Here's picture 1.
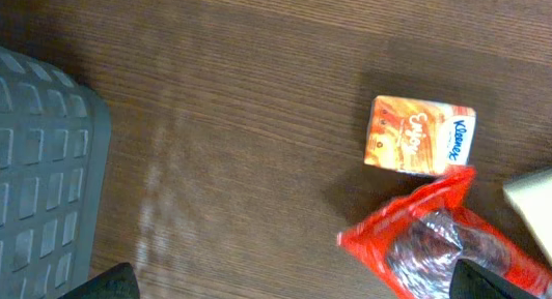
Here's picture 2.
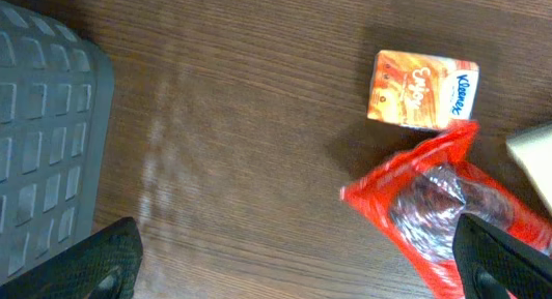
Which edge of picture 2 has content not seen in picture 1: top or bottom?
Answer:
bottom
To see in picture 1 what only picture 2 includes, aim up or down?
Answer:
down
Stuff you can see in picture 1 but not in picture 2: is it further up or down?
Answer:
up
